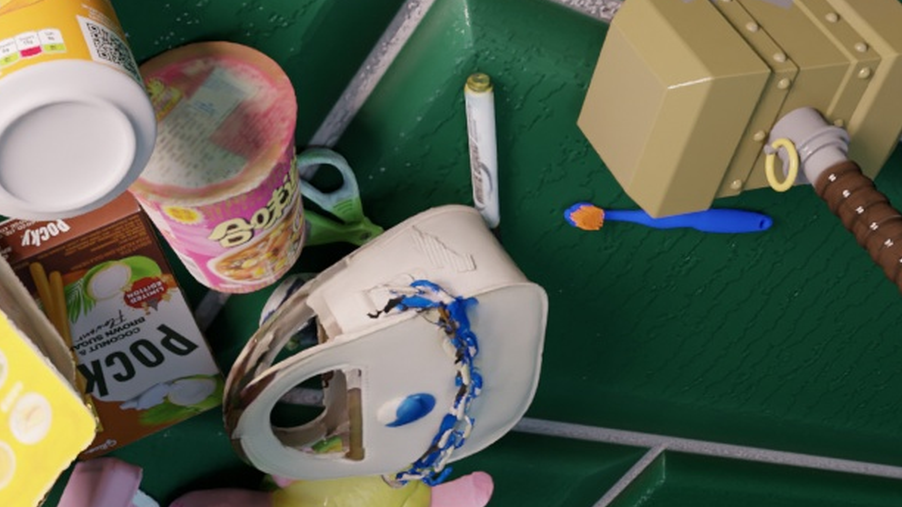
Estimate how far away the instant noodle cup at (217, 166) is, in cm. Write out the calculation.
Edges: (217, 40), (217, 291)
Physical size parallel to the image plane ≈ 12.8 cm
Size in pixels = 291 − 40 = 251 px
Focal length ≈ 1350 px
Depth = focal length × physical size / size in pixels = 1350 × 12.8 / 251 = 68.8 cm
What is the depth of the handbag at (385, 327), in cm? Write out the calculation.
Edges: (230, 370), (542, 368)
Physical size parallel to the image plane ≈ 18.9 cm
Size in pixels = √((542 − 230)² + (370 − 368)²) = 312 px
Depth = focal length × physical size / size in pixels = 1350 × 18.9 / 312 = 81.8 cm
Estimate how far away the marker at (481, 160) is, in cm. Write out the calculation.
Edges: (477, 73), (488, 226)
Physical size parallel to the image plane ≈ 9.2 cm
Size in pixels = √((488 − 477)² + (226 − 73)²) = 153 px
Depth = focal length × physical size / size in pixels = 1350 × 9.2 / 153 = 81.2 cm
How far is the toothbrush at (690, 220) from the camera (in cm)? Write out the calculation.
Edges: (564, 216), (773, 221)
Physical size parallel to the image plane ≈ 14.1 cm
Size in pixels = √((773 − 564)² + (221 − 216)²) = 209 px
Depth = focal length × physical size / size in pixels = 1350 × 14.1 / 209 = 91.1 cm
